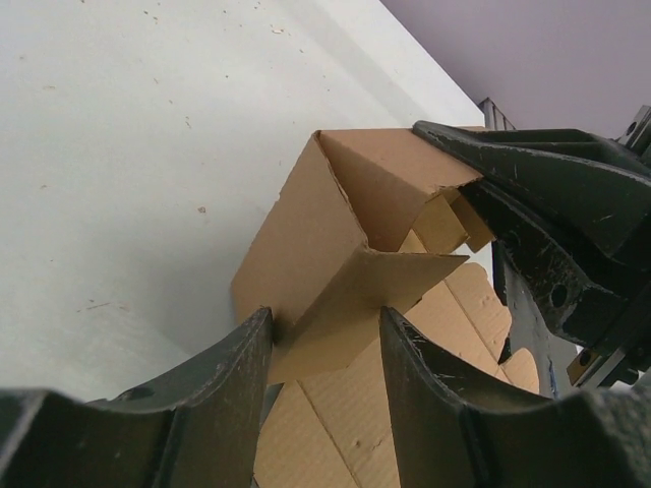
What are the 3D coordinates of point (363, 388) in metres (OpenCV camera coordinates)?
(0.019, 0.076, 0.214)

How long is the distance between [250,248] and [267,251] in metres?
0.017

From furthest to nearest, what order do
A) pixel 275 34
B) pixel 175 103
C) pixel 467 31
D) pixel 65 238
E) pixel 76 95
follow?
pixel 467 31 > pixel 275 34 > pixel 175 103 > pixel 76 95 > pixel 65 238

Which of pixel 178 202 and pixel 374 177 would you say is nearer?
pixel 374 177

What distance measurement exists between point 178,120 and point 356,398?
18.2cm

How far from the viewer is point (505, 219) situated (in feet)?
0.523

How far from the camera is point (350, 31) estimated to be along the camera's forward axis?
448mm

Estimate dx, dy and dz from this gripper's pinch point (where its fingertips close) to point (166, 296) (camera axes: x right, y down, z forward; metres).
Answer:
(-0.069, 0.004, 0.023)

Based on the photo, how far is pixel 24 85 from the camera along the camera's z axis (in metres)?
0.175

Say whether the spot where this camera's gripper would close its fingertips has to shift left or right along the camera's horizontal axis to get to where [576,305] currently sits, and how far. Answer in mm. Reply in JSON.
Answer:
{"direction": "right", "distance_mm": 81}

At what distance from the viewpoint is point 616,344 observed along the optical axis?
12.3cm

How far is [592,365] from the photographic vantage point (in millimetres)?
134

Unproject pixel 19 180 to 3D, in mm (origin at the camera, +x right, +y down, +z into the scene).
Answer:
(-123, -27, 156)

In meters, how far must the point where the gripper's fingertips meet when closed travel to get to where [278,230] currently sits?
0.032

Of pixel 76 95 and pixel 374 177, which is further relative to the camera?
pixel 76 95

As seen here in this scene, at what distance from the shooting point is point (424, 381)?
0.074 metres

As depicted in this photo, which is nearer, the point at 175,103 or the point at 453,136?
the point at 453,136

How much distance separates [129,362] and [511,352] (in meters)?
0.293

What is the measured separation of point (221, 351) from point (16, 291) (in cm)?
9.6

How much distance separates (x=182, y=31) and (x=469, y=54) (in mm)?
556

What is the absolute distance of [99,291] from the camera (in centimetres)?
15.6

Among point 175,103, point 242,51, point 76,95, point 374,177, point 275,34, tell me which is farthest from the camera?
point 275,34

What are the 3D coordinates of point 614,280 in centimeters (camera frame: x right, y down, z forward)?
(8.8, 1.0, 12.1)

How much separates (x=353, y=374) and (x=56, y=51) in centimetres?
22.2

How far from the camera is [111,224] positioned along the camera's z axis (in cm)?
17.2

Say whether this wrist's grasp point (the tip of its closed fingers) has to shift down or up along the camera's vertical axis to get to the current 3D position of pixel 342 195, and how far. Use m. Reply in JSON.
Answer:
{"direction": "up", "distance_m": 0.034}

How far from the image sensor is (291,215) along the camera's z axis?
0.151m
